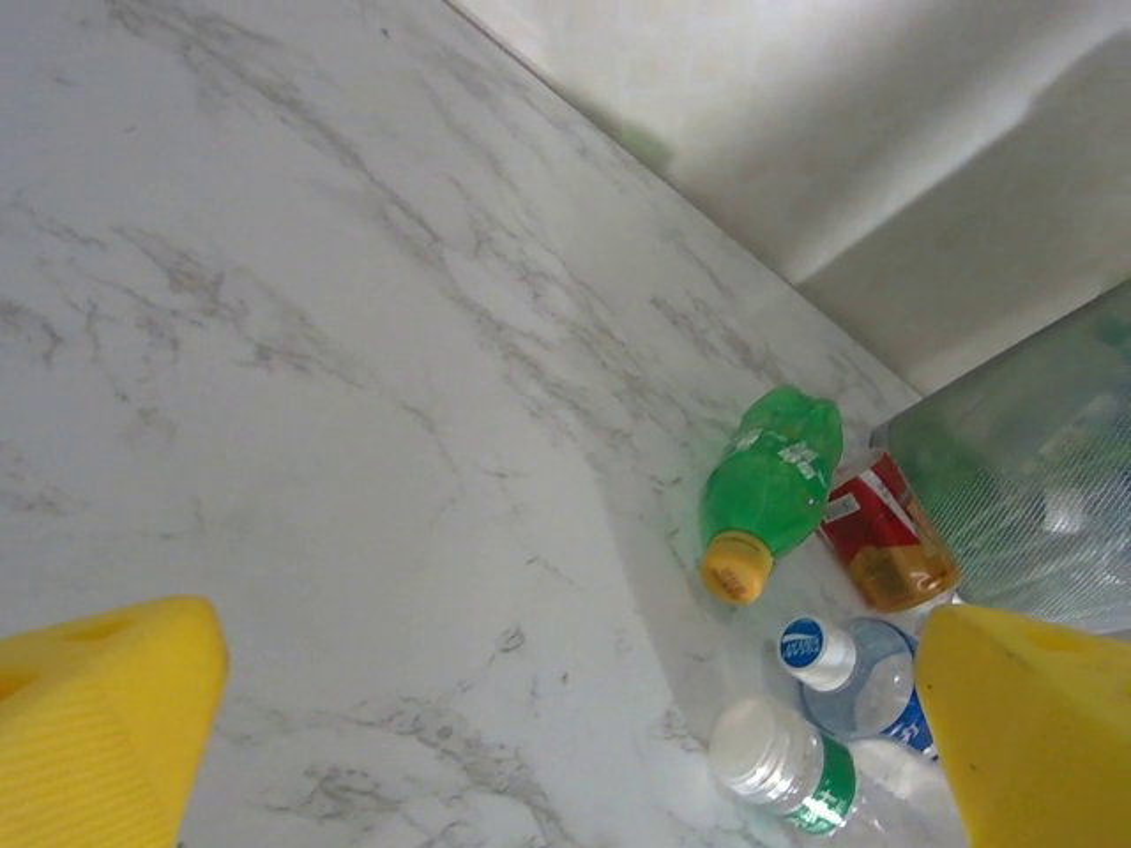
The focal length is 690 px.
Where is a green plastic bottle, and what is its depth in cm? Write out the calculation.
Position in the image: (767, 486)
Edge pixels: (715, 470), (819, 522)
Size in pixels = √((819 − 715)² + (522 − 470)²) = 116 px
True size ≈ 5.9 cm
Distance = focal length × true size ÷ size in pixels = 690 × 5.9 ÷ 116 = 35.1 cm
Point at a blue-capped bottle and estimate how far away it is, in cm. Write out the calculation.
Position in the image: (854, 666)
Edge pixels: (857, 619), (857, 737)
Size in pixels = 737 − 619 = 118 px
True size ≈ 5.6 cm
Distance = focal length × true size ÷ size in pixels = 690 × 5.6 ÷ 118 = 32.7 cm
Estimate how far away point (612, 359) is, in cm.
39.8
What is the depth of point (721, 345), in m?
0.501
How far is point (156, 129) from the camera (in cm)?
26.8
